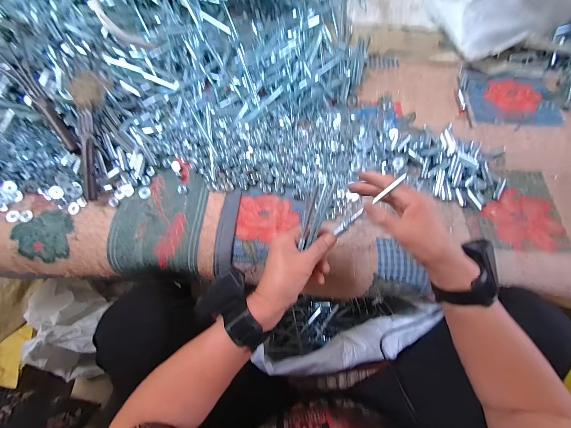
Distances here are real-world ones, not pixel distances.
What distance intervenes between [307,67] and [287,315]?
0.540m

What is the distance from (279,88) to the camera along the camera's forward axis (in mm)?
476

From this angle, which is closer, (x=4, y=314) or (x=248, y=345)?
(x=248, y=345)

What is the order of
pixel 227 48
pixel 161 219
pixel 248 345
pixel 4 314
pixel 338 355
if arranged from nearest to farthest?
pixel 248 345, pixel 161 219, pixel 338 355, pixel 227 48, pixel 4 314

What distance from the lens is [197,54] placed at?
0.504 meters

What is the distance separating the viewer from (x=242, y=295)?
0.303 m

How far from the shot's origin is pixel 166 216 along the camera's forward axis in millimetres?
403

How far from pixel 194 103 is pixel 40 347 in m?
0.639

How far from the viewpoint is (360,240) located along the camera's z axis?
1.336 ft

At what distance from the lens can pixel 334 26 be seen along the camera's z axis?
22.61 inches

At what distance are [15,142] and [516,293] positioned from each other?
0.834m

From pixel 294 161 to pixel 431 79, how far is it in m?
0.367

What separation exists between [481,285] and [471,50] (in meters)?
0.515

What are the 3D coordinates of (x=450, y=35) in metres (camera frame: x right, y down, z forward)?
(0.362, -0.390, 0.551)

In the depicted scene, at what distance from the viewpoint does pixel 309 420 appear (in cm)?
31.9

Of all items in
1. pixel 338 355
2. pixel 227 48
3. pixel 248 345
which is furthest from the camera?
pixel 227 48

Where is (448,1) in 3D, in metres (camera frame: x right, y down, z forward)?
(0.351, -0.459, 0.542)

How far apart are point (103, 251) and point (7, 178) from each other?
0.211 metres

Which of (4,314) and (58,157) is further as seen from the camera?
(4,314)

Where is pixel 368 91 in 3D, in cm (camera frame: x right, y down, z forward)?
(17.2, -25.4, 52.1)

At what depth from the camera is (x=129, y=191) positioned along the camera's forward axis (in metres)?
0.417

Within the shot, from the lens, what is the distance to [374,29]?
0.574 m
